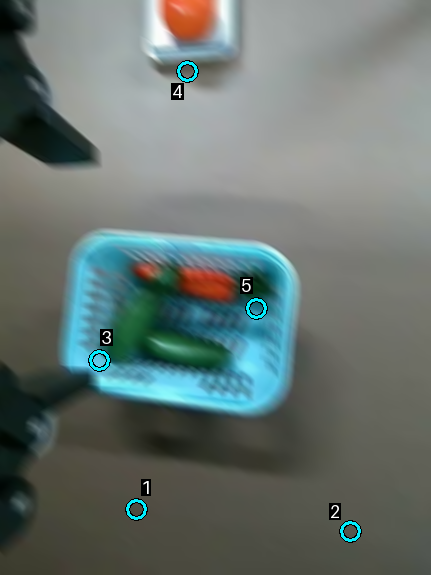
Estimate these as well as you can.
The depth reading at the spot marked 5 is 557 mm.
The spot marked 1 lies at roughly 563 mm from the camera.
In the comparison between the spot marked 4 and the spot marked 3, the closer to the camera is the spot marked 3.
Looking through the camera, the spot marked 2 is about 526 mm away.
